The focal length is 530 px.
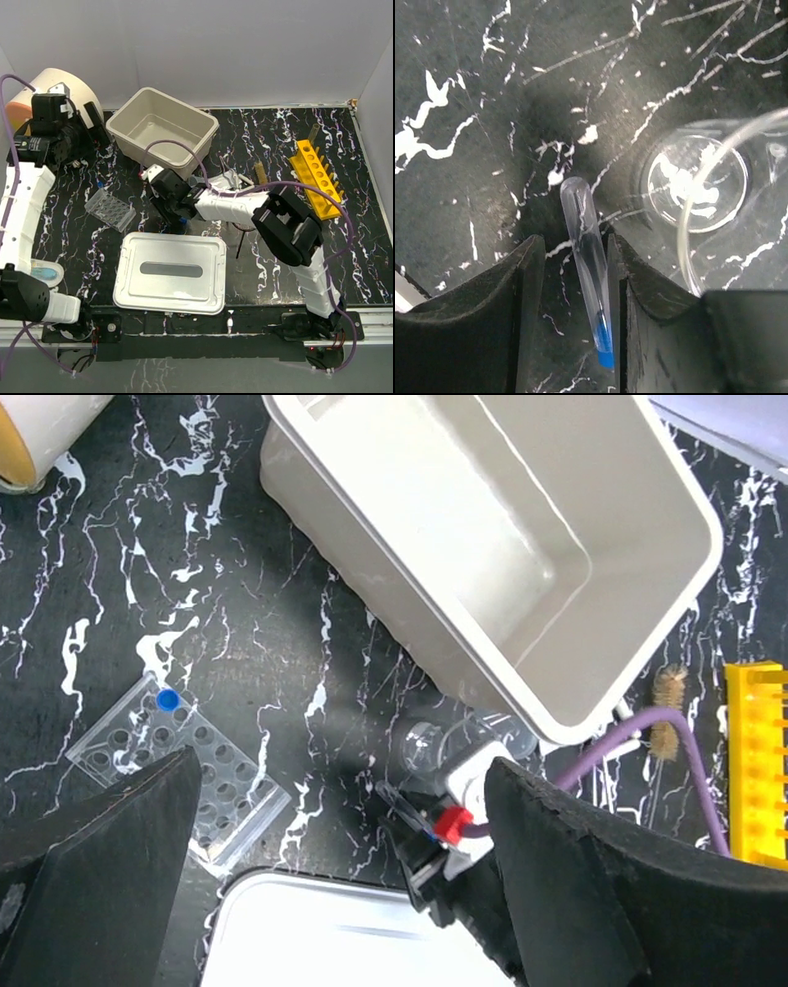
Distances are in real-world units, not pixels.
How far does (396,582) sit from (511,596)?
0.652 ft

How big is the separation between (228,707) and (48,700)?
12.1 centimetres

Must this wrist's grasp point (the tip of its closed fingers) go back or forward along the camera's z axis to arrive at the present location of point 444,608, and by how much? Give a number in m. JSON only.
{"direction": "forward", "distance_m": 0.150}

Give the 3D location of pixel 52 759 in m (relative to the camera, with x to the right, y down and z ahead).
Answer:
(-0.230, 0.046, 0.336)

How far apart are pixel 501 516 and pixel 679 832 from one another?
394mm

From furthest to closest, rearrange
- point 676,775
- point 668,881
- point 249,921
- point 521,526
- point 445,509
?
point 676,775, point 521,526, point 445,509, point 249,921, point 668,881

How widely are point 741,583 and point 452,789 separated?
0.540 metres

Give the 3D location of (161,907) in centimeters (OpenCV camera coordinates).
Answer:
(-5.3, 4.9, 11.6)

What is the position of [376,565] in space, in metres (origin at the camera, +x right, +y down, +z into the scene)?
(-0.011, -0.077, 0.329)

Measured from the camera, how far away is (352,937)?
0.423 meters

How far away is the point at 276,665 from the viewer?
0.403 m

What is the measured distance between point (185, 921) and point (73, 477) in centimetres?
32.2

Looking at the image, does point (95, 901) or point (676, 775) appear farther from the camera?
point (676, 775)

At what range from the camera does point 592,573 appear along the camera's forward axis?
47.6 cm

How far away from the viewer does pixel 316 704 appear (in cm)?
41.8

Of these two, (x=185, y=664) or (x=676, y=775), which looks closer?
(x=185, y=664)

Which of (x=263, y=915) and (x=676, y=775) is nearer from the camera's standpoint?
(x=263, y=915)

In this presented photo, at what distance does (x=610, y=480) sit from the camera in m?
0.413

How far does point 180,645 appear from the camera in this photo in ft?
1.219

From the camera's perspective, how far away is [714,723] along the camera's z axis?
623mm

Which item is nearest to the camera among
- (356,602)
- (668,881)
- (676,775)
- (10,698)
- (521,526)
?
(668,881)

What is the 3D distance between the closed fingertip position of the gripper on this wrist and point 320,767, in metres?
0.279

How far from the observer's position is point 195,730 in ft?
1.225

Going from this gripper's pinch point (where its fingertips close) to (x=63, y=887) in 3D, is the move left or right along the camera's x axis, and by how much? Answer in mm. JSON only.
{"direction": "left", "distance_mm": 33}

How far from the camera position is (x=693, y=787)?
2.006 feet

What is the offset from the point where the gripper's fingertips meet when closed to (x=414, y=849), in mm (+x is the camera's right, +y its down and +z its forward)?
(28, 77, 178)

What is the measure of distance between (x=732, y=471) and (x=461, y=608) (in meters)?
0.514
